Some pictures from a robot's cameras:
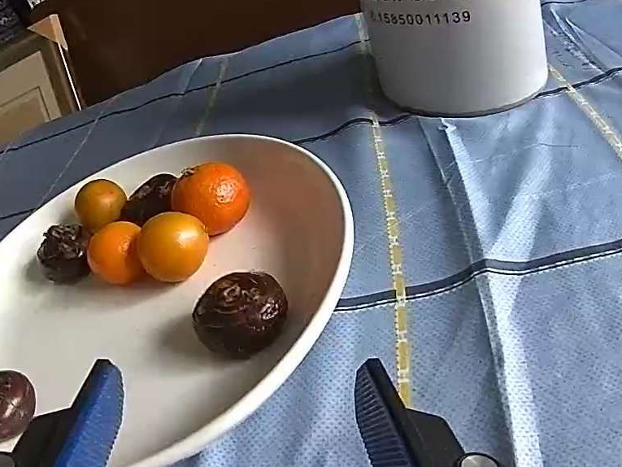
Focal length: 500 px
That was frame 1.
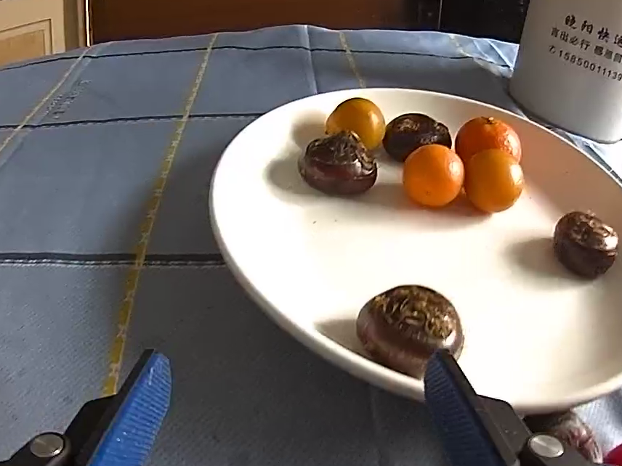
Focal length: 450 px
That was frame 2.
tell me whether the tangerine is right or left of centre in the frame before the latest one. left
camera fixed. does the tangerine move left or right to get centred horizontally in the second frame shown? left
